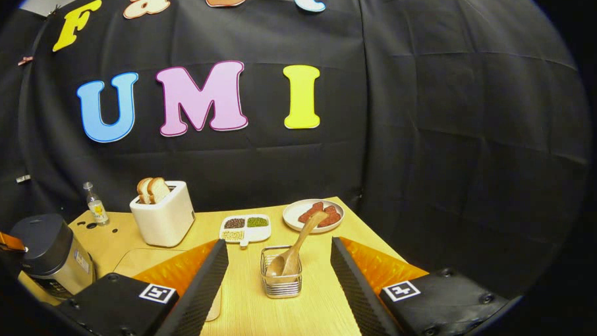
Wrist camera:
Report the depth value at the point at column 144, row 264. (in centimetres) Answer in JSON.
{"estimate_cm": 41.0}

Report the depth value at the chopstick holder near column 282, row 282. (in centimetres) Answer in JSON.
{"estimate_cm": 34.3}

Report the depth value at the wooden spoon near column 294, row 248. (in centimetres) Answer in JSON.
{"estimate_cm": 38.3}

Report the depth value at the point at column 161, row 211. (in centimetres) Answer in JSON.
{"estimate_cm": 47.8}

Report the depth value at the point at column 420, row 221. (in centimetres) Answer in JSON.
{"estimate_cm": 88.0}

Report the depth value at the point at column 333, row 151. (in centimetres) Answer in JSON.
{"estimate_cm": 101.6}

